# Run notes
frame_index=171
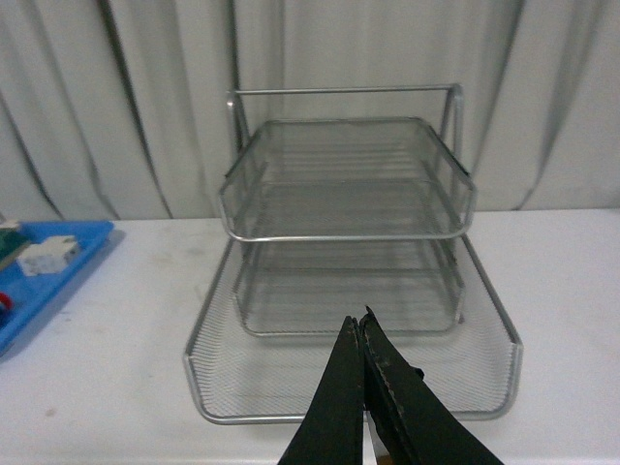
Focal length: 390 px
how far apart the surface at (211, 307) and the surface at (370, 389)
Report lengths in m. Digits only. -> 0.302
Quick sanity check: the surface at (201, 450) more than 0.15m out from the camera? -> yes
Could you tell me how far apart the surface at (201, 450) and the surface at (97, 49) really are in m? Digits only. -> 0.585
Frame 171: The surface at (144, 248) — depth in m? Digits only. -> 0.671
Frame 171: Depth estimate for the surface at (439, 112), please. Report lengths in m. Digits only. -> 0.629
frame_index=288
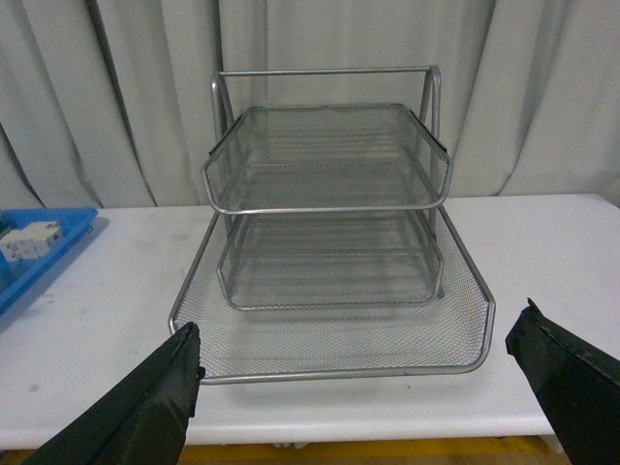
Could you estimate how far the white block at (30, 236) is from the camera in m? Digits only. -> 0.608
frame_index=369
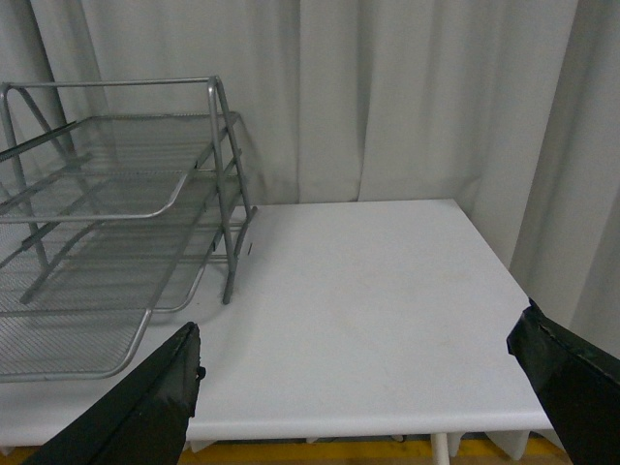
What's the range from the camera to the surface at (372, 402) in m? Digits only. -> 0.379
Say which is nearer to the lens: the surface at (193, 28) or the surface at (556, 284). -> surface at (193, 28)
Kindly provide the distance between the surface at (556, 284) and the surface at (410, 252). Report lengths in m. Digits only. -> 0.367
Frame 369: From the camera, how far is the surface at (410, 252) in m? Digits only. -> 0.606
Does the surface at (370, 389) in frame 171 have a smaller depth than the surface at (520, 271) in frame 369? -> yes
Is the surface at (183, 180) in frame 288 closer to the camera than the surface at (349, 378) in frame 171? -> no
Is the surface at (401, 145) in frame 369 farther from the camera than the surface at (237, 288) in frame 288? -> yes
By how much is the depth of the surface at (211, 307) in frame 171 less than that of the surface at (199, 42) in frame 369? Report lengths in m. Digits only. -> 0.235
